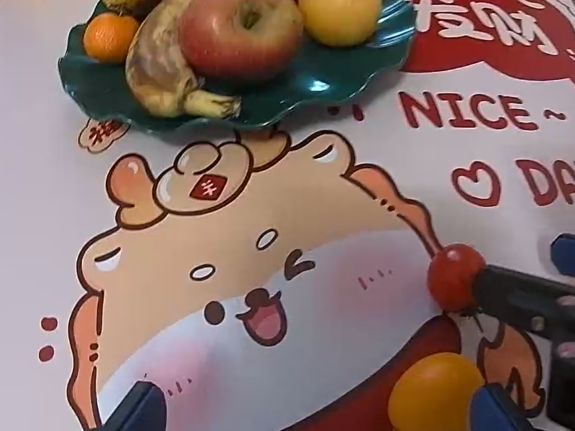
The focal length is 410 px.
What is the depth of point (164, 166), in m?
0.200
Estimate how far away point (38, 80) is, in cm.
24.0
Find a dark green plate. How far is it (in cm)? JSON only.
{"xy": [349, 86], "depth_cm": 20.0}
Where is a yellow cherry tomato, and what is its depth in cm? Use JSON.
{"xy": [436, 404], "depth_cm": 13.0}
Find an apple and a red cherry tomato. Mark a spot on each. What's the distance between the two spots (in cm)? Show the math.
Apple: at (243, 28), depth ~ 17.6 cm
Red cherry tomato: at (456, 275), depth ~ 15.7 cm
Offset in the image plane ~ 15.4 cm
Depth offset = 17.6 - 15.7 = 1.9 cm
Distance = sqrt(offset in the image plane**2 + depth offset**2) = sqrt(15.4**2 + 1.9**2) = 15.5 cm
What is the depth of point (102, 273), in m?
0.175
